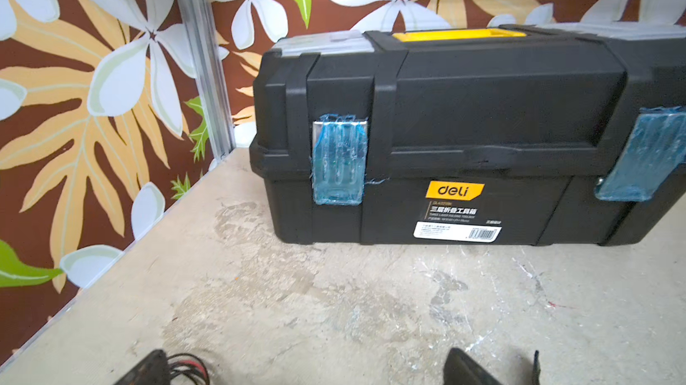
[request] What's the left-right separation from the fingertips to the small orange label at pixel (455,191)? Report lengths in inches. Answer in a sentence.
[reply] The lateral shift required before the jaws line up with the small orange label at pixel (455,191) is 5.4 inches right.
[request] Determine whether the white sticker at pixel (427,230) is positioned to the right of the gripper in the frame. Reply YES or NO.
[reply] YES
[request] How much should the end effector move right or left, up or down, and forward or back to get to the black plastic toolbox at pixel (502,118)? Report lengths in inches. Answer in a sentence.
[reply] Seen from the gripper's frame, the fingertips reach the black plastic toolbox by moving 6.2 inches right, 1.8 inches up and 6.7 inches forward.
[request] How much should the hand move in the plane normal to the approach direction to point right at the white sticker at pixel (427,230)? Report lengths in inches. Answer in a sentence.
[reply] The alignment correction needed for the white sticker at pixel (427,230) in the end effector's frame is 4.9 inches right and 2.6 inches down.
